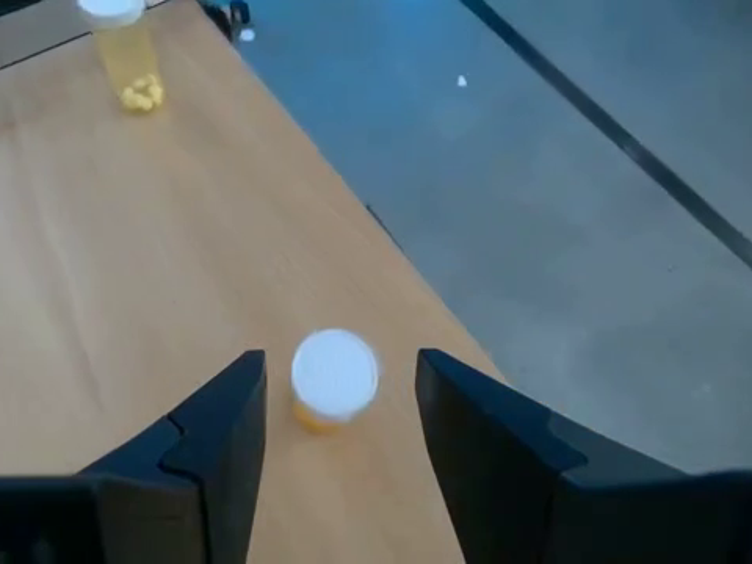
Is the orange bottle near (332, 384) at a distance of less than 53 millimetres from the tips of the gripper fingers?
yes
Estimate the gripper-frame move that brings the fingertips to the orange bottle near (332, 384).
2 millimetres to the left; 25 millimetres down; 33 millimetres forward
